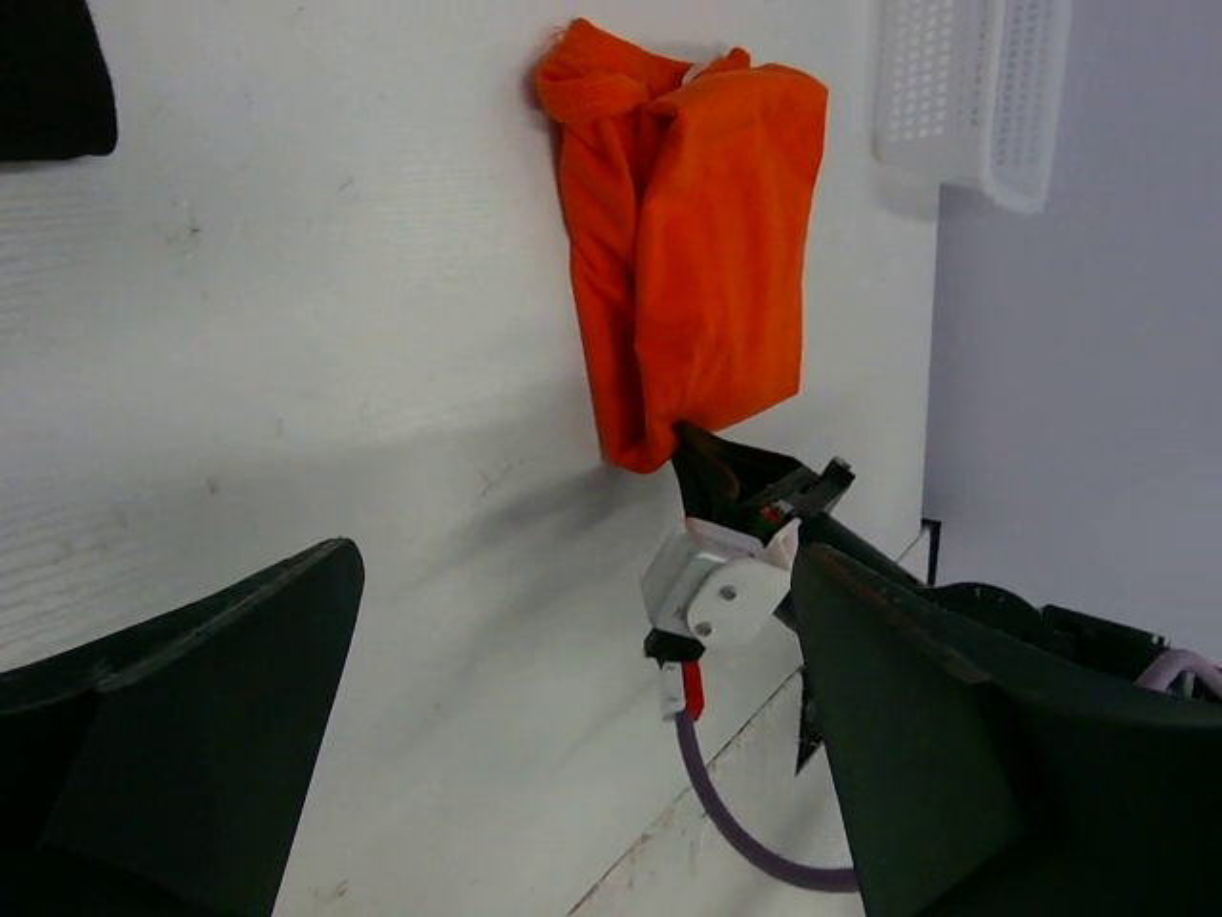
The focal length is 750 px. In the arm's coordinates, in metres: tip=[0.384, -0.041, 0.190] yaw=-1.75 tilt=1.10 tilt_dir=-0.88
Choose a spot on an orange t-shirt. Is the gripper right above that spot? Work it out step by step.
Orange t-shirt: pixel (690, 176)
Going straight down, the gripper lands at: (205, 478)
Error right in the image ≈ 0.208 m
Error up in the image ≈ 0.129 m
Image right, in the arm's axes = (cos(yaw), sin(yaw)) = (cos(-1.75), sin(-1.75)) = (-0.178, -0.984)
Image up, in the arm's axes = (-sin(yaw), cos(yaw)) = (0.984, -0.178)
Move = error right · image right + error up · image up = 0.208 · (-0.178, -0.984) + 0.129 · (0.984, -0.178) = (0.090, -0.228) m
Target = tip + move = (0.384, -0.041) + (0.090, -0.228) = (0.474, -0.269) m
Distance to move = √(0.090² + (-0.228)²) = 0.245 m
Lined up (within 0.02 m)? 0.245 ≥ 0.02, so no
